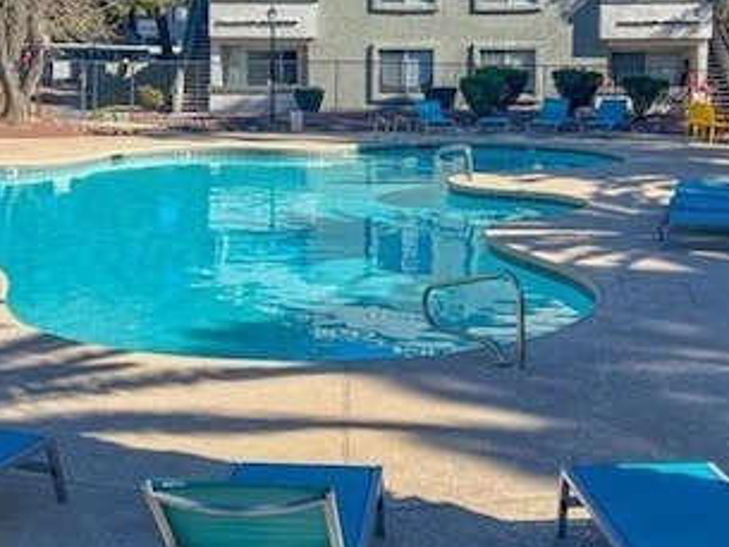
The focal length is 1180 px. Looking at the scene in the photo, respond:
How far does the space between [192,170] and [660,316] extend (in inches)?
635

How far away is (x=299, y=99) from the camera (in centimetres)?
3431

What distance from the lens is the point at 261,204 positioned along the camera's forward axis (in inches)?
802

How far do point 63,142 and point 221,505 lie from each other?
24591 mm

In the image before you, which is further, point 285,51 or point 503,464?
point 285,51

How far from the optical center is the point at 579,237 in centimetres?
1416

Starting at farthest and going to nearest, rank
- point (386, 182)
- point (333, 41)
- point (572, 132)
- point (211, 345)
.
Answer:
point (333, 41) → point (572, 132) → point (386, 182) → point (211, 345)

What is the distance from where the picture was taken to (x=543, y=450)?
6888 mm

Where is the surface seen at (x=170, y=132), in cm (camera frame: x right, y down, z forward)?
(-503, -366, 3039)

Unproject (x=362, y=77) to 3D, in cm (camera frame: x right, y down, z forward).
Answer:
(-7, -603, 3599)

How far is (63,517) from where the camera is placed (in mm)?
5868

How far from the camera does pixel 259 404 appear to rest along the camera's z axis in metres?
7.71

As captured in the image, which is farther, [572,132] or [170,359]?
[572,132]

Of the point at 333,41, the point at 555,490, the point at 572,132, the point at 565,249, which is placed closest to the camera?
the point at 555,490

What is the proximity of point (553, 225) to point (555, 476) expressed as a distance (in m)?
8.91

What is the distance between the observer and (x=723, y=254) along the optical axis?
516 inches

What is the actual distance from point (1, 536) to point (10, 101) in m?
27.0

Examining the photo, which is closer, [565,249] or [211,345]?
[211,345]

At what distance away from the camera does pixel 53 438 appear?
6.31 meters

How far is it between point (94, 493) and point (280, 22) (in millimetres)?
30180

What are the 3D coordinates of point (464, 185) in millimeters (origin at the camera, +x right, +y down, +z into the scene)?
(1690, -1499, 19899)

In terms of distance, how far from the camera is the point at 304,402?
7.77 metres

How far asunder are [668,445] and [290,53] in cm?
3030
